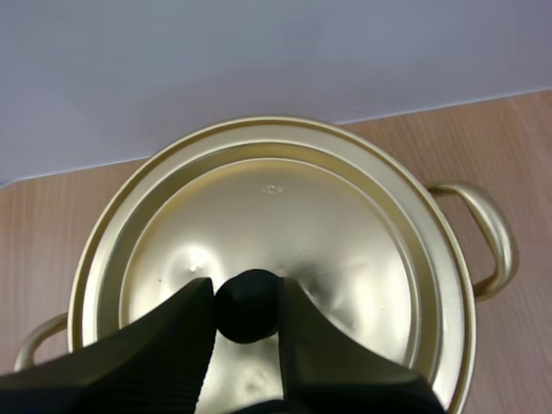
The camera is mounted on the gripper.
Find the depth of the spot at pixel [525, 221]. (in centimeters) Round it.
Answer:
21 cm
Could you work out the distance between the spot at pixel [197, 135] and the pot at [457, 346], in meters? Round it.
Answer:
0.15 m
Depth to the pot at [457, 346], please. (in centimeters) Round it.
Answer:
14 cm
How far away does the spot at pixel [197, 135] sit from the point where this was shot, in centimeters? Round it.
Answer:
17 cm
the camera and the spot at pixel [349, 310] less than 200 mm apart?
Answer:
Yep
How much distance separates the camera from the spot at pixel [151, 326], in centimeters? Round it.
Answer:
8 cm
